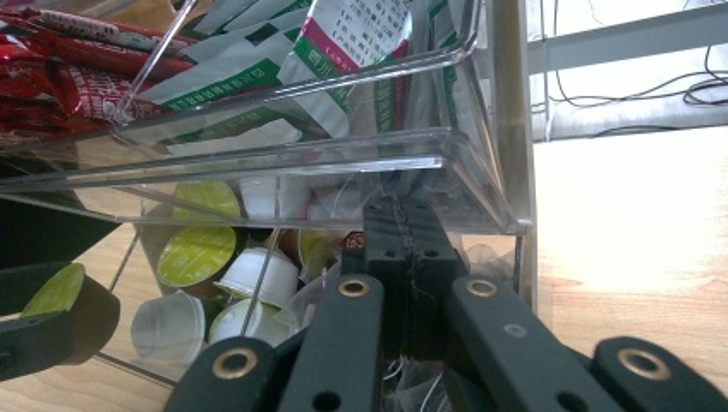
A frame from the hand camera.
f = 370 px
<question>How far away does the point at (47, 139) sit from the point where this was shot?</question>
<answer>I'd say 0.159 m.</answer>
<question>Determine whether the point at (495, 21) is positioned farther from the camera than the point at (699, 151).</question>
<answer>No.</answer>
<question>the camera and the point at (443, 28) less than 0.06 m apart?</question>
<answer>No.</answer>
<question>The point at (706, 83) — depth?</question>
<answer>I'd say 1.739 m.</answer>
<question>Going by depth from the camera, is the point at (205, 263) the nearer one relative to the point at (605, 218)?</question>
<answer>Yes.</answer>
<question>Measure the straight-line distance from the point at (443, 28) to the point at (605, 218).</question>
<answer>0.264 m or so.</answer>
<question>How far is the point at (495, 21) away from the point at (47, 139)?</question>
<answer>That's roughly 0.183 m.</answer>
